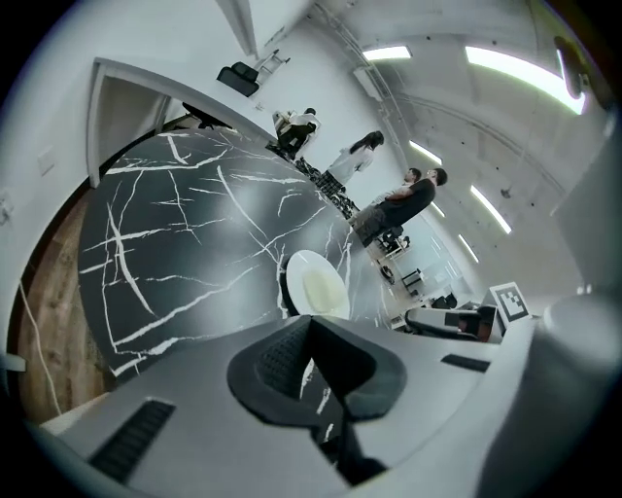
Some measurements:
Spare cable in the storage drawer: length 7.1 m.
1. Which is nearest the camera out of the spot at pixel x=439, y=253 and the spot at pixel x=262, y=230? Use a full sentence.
Comparing how far the spot at pixel x=439, y=253 and the spot at pixel x=262, y=230 are from the camera, the nearer is the spot at pixel x=262, y=230.
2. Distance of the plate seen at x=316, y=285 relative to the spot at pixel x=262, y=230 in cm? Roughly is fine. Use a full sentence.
Taking depth into account, the spot at pixel x=262, y=230 and the plate seen at x=316, y=285 are 13 cm apart.
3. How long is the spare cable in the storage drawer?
The spare cable is 7.1 m long.
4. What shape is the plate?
The plate is round.
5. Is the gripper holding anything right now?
No, the jaws don't appear to be gripping anything.
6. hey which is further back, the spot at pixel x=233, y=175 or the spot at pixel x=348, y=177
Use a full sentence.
Of the spot at pixel x=233, y=175 and the spot at pixel x=348, y=177, the camera is farther from the spot at pixel x=348, y=177.
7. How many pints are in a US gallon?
8 pints
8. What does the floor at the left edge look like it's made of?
Wood or wood-look planks
